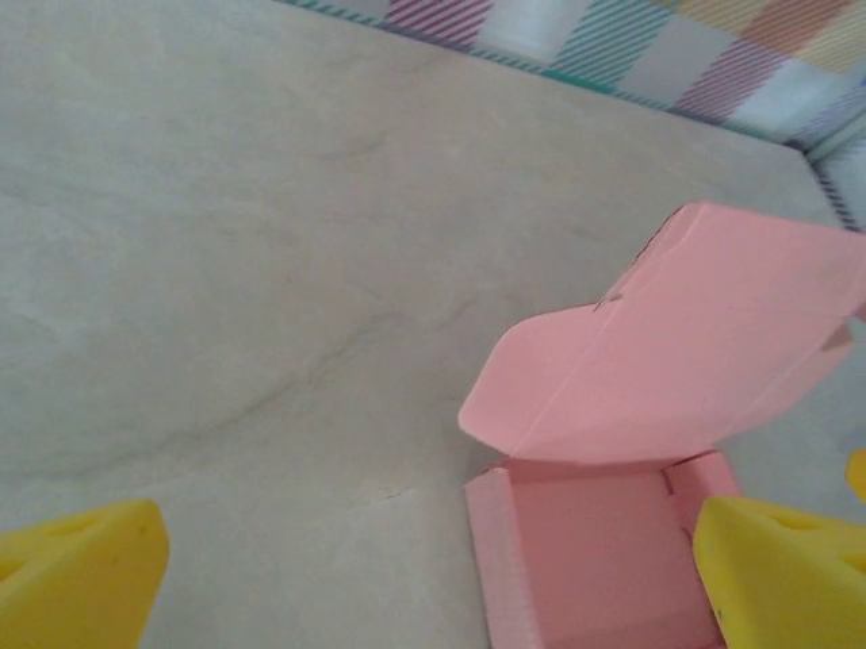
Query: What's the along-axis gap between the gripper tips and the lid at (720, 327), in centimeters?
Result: About 12.8 cm.
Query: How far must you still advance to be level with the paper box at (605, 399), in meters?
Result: 0.129 m forward.
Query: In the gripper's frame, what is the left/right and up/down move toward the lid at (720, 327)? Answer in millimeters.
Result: 122 mm right; 24 mm down.
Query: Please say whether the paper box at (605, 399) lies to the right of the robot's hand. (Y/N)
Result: Y
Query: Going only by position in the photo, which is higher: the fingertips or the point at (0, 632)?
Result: The fingertips.
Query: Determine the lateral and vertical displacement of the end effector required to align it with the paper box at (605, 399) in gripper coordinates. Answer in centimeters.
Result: 8.0 cm right; 6.0 cm down.
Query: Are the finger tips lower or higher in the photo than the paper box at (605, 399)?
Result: Lower.
